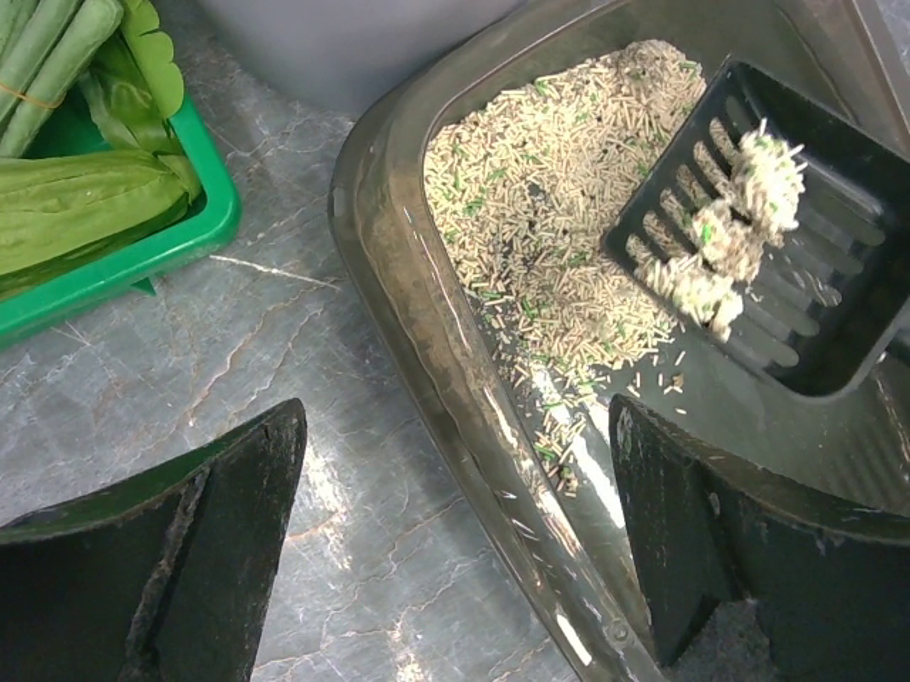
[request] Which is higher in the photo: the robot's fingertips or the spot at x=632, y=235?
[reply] The spot at x=632, y=235
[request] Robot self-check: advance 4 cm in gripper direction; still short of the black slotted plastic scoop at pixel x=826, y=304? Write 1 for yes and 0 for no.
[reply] 1
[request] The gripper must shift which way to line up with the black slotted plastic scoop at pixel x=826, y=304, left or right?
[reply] Right
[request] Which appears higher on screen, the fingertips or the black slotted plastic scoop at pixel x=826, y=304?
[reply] The black slotted plastic scoop at pixel x=826, y=304
